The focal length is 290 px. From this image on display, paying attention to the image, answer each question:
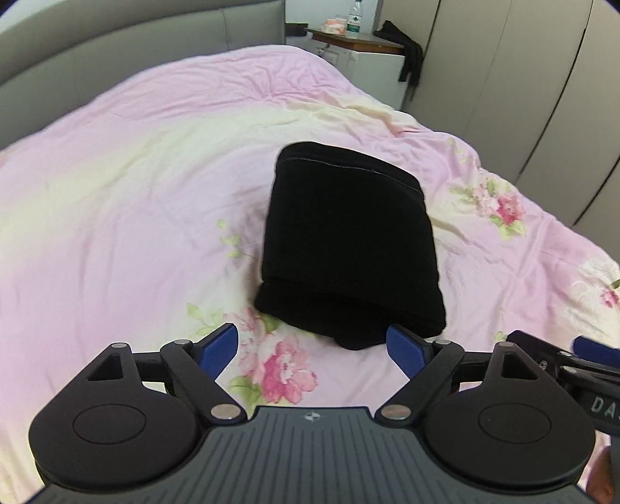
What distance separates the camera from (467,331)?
378 mm

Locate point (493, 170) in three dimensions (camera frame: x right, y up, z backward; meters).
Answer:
(1.035, 0.500, -1.344)

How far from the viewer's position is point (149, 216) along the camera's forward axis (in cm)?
42.1

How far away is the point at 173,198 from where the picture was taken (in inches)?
17.76

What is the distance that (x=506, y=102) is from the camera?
108.9cm

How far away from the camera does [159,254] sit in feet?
1.248

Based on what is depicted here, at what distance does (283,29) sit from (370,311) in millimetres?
1375

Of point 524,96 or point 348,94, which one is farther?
point 524,96

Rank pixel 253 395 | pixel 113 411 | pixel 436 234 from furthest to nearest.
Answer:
1. pixel 436 234
2. pixel 253 395
3. pixel 113 411

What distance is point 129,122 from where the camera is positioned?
0.579 metres

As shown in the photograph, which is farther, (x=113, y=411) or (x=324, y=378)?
(x=324, y=378)

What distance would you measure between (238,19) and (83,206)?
1.055 metres

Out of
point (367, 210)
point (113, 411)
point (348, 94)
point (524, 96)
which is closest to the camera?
point (113, 411)

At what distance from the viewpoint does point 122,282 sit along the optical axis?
34.2cm

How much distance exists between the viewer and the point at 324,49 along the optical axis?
4.131 ft

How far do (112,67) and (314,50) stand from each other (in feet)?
3.540

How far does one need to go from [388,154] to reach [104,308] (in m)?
0.639

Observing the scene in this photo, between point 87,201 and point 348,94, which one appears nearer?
point 87,201

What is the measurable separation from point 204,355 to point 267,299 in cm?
24.2

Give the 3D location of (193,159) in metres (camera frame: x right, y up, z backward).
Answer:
(-0.236, 0.199, -0.522)

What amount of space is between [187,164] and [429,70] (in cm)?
161.9

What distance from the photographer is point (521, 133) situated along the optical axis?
1.097m

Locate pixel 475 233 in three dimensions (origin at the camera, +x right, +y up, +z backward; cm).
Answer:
(33.2, 5.0, -51.1)
